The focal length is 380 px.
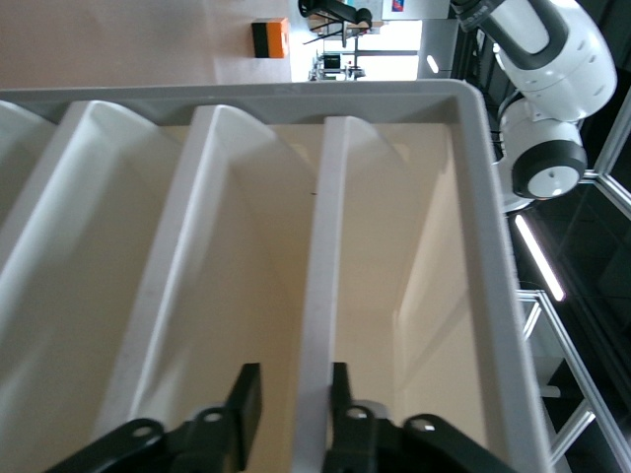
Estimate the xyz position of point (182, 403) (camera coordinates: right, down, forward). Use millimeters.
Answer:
(-57, 68, 159)

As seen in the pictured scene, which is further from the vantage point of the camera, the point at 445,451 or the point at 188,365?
the point at 188,365

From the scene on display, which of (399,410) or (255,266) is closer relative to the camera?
(255,266)

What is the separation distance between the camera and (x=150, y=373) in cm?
13.6

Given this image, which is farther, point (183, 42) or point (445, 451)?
point (183, 42)

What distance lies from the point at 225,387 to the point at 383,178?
145 mm

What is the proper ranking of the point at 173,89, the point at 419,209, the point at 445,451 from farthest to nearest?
the point at 419,209 → the point at 173,89 → the point at 445,451

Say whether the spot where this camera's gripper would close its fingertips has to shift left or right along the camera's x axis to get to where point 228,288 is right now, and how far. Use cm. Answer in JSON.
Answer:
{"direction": "left", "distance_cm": 3.8}

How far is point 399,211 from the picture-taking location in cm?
24.7

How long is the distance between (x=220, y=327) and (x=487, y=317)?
127 mm

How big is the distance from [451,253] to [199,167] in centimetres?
13.7

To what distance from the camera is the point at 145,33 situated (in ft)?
1.33

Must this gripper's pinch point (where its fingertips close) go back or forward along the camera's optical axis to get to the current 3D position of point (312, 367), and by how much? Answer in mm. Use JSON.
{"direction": "back", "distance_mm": 22}

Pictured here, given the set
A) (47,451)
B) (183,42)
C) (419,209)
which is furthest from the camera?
(183,42)

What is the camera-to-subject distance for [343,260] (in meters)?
0.29

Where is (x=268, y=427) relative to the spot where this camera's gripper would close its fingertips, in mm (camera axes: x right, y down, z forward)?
(-22, 59, 83)

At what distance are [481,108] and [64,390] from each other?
23.7 cm

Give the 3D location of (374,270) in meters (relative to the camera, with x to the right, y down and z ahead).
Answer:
(0.043, 0.023, 0.298)

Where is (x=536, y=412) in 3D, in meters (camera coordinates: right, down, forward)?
(0.070, 0.055, 0.121)

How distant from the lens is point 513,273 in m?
0.14

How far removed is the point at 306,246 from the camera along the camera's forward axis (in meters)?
0.27

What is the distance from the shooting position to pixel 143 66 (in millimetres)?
404

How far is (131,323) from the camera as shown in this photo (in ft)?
0.47

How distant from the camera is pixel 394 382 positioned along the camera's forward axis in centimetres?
31.6

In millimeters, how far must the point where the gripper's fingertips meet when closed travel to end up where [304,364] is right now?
26

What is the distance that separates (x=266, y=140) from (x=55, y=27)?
21.6cm

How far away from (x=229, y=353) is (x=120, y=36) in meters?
0.33
